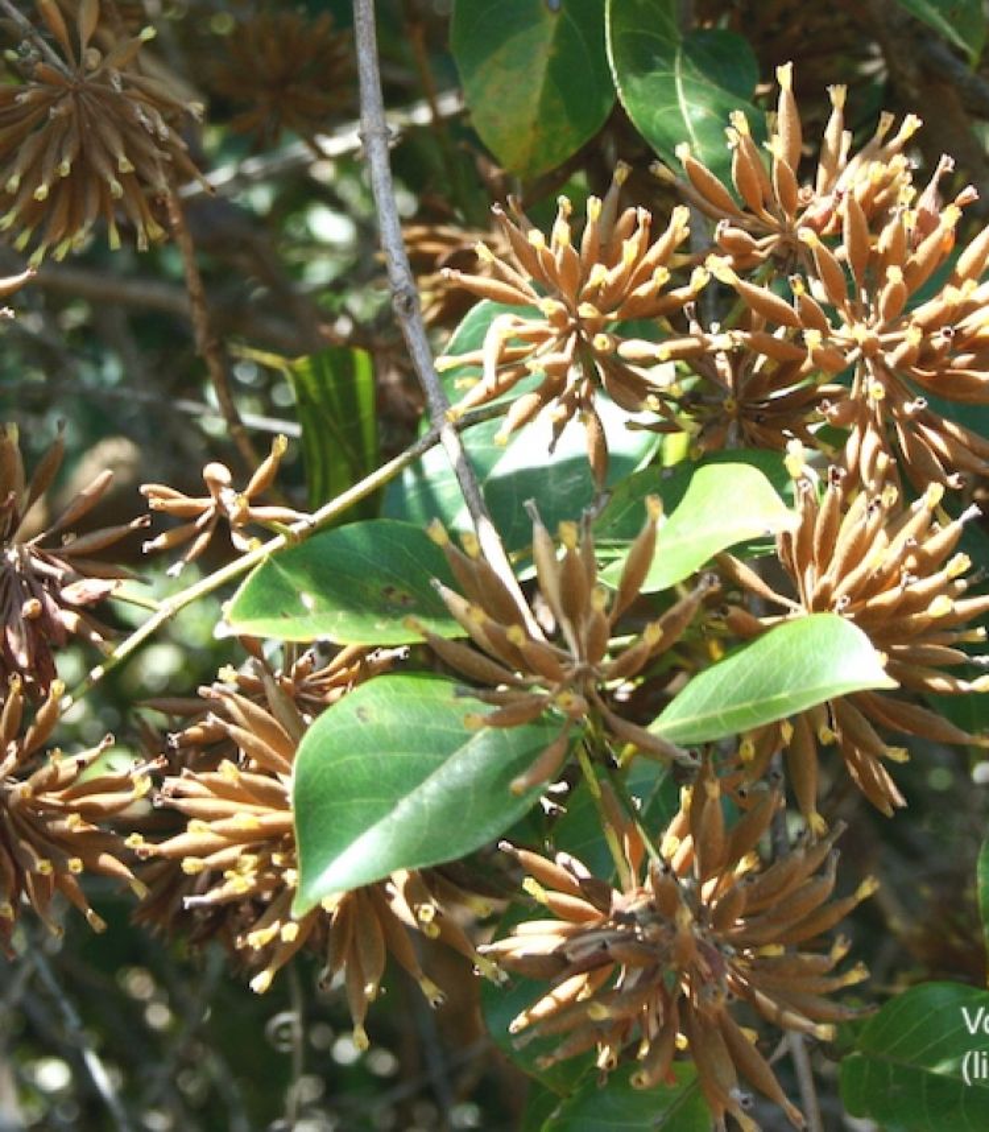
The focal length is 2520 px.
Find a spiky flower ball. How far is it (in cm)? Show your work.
Location: (267, 856)
Edges: (185, 735), (430, 1002)
Apparent size = sqrt((430 - 185)**2 + (1002 - 735)**2) = 362 px
Physical size ~ 7.0 cm
Distance from the camera = focal length * physical size / apparent size = 2520 * 7.0 / 362 = 48.7 cm
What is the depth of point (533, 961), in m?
0.464
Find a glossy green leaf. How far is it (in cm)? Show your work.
Location: (516, 461)
Edges: (389, 487), (658, 442)
Apparent size = sqrt((658 - 389)**2 + (487 - 442)**2) = 273 px
Physical size ~ 6.3 cm
Distance from the camera = focal length * physical size / apparent size = 2520 * 6.3 / 273 = 58.2 cm
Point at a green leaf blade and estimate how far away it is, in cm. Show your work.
Location: (404, 784)
Edges: (298, 837), (549, 723)
Apparent size = sqrt((549 - 298)**2 + (837 - 723)**2) = 276 px
Physical size ~ 4.9 cm
Distance from the camera = focal length * physical size / apparent size = 2520 * 4.9 / 276 = 44.7 cm
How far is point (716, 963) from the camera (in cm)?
45.5
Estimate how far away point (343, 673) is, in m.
0.513
